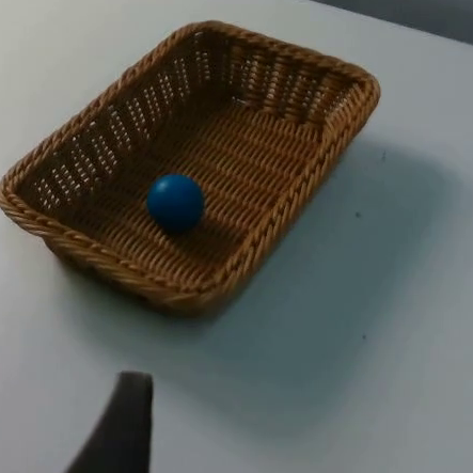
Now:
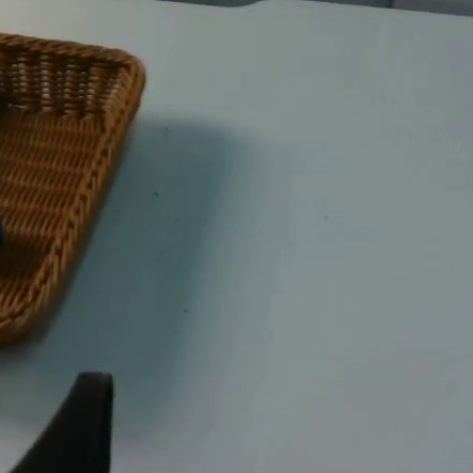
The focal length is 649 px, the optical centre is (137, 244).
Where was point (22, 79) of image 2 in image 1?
[252, 76]
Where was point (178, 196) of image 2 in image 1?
[381, 223]
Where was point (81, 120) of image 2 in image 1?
[299, 126]
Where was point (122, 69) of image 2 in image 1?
[355, 85]
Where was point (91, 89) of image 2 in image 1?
[317, 98]
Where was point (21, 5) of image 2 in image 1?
[266, 7]
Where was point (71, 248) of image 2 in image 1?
[267, 244]
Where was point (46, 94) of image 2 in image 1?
[271, 95]
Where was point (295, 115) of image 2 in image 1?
out of view
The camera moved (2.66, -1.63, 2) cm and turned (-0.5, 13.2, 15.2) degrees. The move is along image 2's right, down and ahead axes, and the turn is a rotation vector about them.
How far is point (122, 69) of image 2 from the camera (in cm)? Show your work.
Match in image 1: (355, 85)
Lens distortion: small
Corrected for the turn = (355, 85) rotated by (0.5, -13.2, -15.2) degrees = (153, 55)
Disparity in x = 153 − 122 = 31 px
Pixels from centre = 153 − 137 = 16 px
Depth = (focal length × move right − pixels from centre × move ahead) / disparity = (649 × 2.66 − 16 × 2) / 31 = (1726.34 − 32) / 31 = 1694.34 / 31 = 54.7 cm
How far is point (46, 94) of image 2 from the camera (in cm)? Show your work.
Match in image 1: (271, 95)
Lens distortion: small
Corrected for the turn = (271, 95) rotated by (0.5, -13.2, -15.2) degrees = (78, 81)
Disparity in x = 78 − 46 = 32 px
Pixels from centre = 78 − 137 = -59 px
Depth = (focal length × move right − pixels from centre × move ahead) / disparity = (649 × 2.66 − (-59) × 2) / 32 = (1726.34 − (-118)) / 32 = 1844.34 / 32 = 57.6 cm
